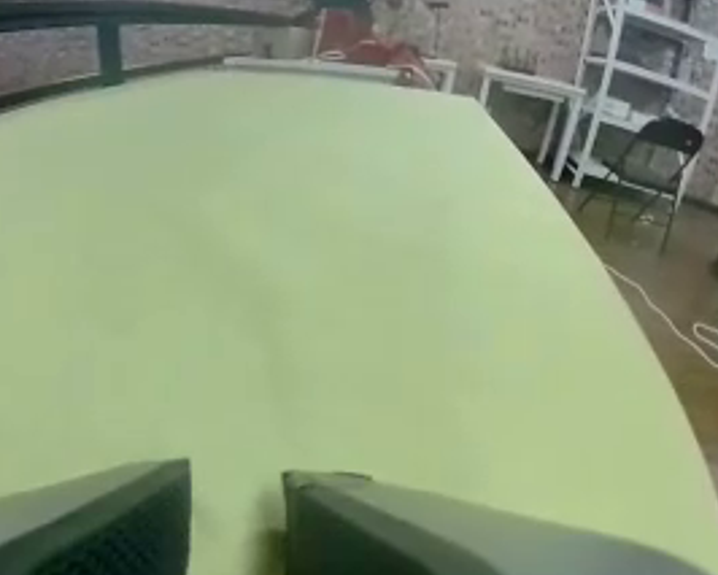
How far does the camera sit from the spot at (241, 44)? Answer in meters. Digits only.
3.67
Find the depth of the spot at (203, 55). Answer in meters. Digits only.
3.74
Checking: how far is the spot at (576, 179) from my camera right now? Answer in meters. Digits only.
3.51
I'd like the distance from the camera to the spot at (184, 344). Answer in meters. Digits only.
0.13
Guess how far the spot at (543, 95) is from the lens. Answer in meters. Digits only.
3.56
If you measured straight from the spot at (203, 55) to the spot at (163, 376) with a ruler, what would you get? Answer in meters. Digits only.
4.66
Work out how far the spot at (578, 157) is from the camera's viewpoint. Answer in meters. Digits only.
3.47
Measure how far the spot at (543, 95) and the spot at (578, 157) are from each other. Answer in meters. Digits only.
0.65
